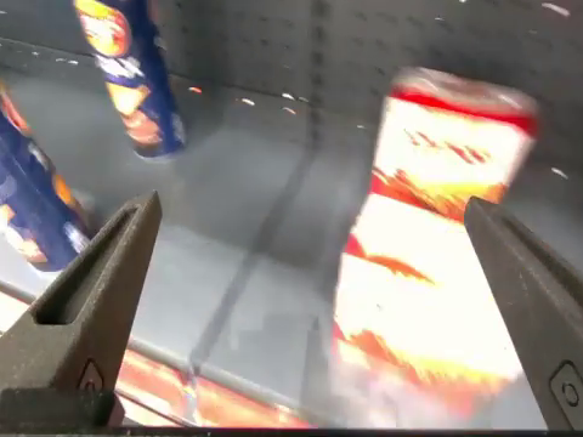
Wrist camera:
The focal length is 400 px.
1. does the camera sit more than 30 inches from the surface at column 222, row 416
No
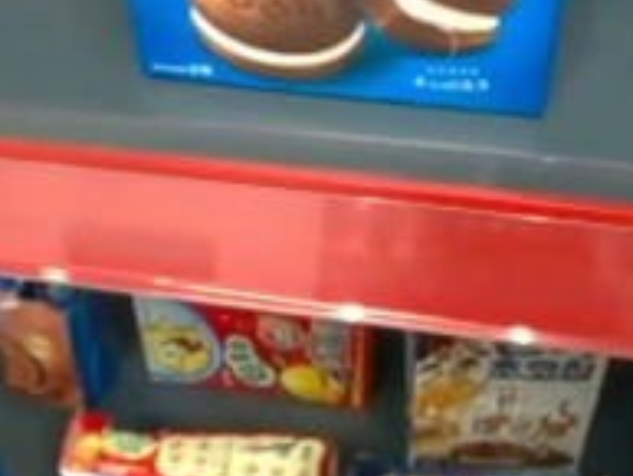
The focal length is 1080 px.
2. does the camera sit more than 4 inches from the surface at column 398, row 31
Yes
